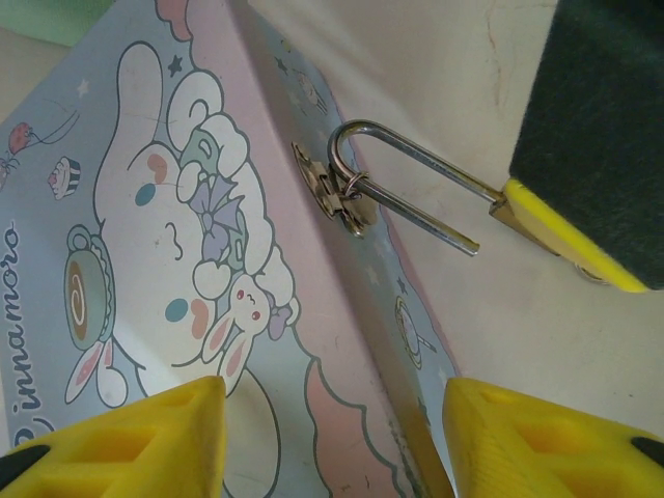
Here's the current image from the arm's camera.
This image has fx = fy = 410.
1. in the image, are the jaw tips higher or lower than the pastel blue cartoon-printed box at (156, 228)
The jaw tips are lower in the image.
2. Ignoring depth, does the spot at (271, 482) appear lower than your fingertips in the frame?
Yes.
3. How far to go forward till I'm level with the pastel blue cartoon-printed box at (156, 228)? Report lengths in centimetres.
Roughly 2.6 cm ahead of the tips.
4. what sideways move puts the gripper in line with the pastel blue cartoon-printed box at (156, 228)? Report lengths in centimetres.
Something like 4.7 cm left.
